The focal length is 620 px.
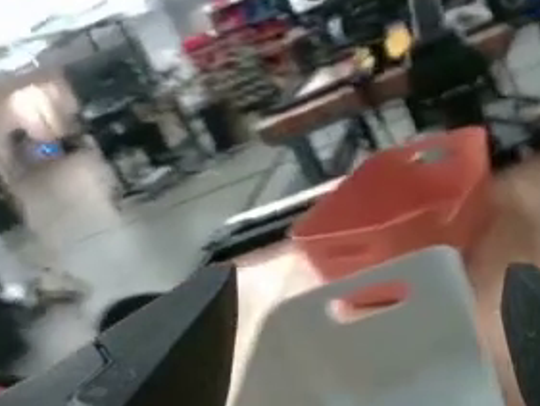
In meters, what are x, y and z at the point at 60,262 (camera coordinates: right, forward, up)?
(-1.493, 4.641, -0.426)

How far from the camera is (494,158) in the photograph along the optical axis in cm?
72.5

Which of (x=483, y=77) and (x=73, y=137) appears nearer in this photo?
(x=483, y=77)

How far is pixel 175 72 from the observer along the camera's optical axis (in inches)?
189.83

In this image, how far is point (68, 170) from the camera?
489.5 cm

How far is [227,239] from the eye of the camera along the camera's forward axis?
34.76 inches

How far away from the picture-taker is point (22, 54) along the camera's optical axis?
15.451ft

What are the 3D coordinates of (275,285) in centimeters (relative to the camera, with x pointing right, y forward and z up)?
(0.8, 70.0, -9.2)

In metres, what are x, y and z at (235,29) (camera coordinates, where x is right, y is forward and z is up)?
(-0.251, 4.718, 1.308)

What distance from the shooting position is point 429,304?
1.355 feet

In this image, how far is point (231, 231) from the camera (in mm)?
894

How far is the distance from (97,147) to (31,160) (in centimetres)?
47.6

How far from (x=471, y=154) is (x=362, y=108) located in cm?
122.5

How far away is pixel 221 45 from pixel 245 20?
257mm

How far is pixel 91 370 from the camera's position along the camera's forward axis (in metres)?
0.071

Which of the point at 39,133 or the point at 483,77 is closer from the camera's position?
the point at 483,77

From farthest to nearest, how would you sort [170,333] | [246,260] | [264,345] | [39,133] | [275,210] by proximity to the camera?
[39,133], [275,210], [246,260], [264,345], [170,333]

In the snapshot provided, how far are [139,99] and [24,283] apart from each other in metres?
1.572

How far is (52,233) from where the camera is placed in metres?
4.767

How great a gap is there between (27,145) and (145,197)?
939 mm

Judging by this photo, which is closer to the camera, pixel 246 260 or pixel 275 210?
pixel 246 260

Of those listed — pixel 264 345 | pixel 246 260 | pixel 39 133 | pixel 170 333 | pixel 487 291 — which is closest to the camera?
pixel 170 333

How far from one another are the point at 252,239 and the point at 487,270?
15.41 inches
